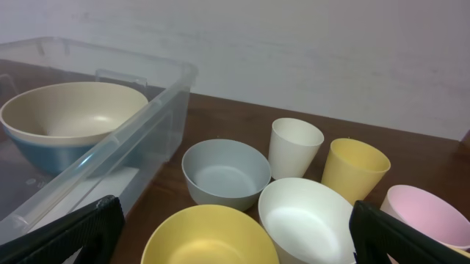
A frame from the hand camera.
If the robot moves its gripper to the left, does the gripper head toward the yellow bowl near (209, 235)? Answer yes or no.

yes

which way would the yellow cup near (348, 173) have to go, left or right, to be in the middle of the frame horizontally?

left

is the grey bowl near (225, 167) down or up from the white bowl near (305, 212) in the photo? one word answer

up

From the camera's view, to reach the grey bowl near (225, 167), which way must the yellow cup travel horizontally?

left

Which side should the gripper move toward to decrease its distance from the white bowl near (305, 212)?

right

Should the gripper be moved down or up in the picture so that it moves away from the yellow bowl near (209, 235)?

up

Does forward motion of 44 cm put the gripper's fingertips on the near side of the point level with the yellow cup? Answer yes or no.

no

